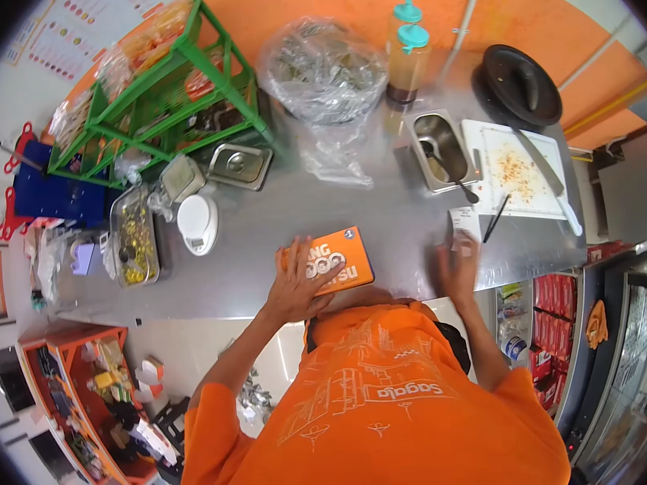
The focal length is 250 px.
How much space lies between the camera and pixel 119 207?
63.5cm

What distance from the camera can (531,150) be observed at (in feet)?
1.528

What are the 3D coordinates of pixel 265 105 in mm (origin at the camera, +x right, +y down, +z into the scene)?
(-171, -395, 631)

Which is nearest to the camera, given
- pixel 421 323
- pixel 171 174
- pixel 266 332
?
pixel 421 323

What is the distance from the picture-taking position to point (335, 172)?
0.518 metres

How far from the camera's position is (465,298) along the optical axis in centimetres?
41.5

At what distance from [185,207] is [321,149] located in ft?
1.217

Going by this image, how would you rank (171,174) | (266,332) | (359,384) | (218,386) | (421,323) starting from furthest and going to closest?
1. (171,174)
2. (266,332)
3. (421,323)
4. (218,386)
5. (359,384)

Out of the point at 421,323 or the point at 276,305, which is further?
the point at 276,305

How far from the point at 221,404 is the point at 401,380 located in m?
0.258

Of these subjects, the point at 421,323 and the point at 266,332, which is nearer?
the point at 421,323

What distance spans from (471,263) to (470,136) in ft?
1.074

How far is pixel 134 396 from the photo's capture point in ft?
4.726

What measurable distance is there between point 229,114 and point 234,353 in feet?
1.882

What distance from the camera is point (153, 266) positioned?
604mm

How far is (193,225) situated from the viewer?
58.1 centimetres

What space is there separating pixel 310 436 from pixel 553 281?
100.5 cm

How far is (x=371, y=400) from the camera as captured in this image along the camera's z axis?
0.222 meters

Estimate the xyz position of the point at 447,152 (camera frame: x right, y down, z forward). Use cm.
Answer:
(28.0, -20.7, 49.2)

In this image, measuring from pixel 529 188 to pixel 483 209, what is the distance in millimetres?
173

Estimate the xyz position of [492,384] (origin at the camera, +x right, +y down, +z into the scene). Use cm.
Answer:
(32.5, 27.3, 34.2)

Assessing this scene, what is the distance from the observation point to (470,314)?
1.334 feet
